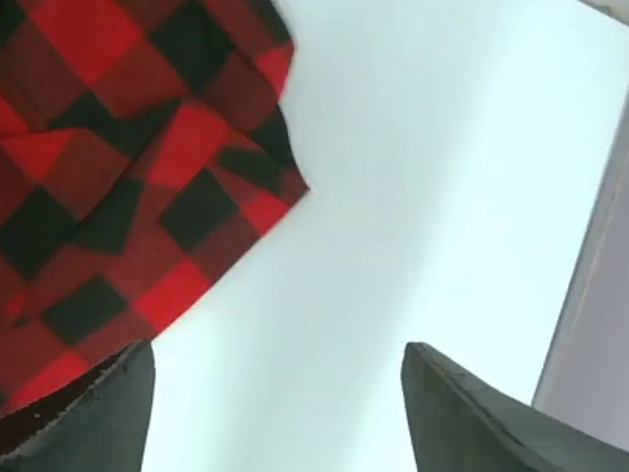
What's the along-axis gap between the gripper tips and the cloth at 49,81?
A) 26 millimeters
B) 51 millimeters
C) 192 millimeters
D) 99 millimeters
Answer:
C
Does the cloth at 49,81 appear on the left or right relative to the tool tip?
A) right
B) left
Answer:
B
